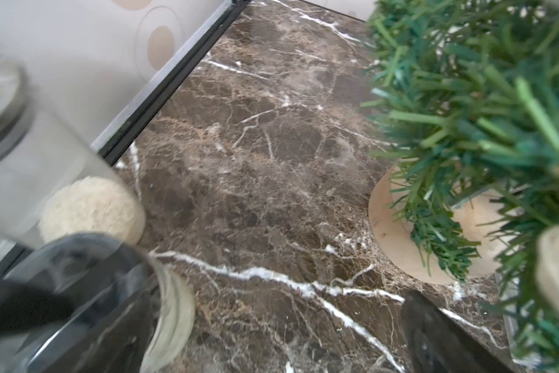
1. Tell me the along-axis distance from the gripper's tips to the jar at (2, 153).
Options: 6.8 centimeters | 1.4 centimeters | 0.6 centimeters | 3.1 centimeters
3.1 centimeters
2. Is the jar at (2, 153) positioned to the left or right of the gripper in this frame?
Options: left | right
left
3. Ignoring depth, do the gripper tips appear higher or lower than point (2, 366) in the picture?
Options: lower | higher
higher
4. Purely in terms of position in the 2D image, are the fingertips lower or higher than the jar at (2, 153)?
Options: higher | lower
lower
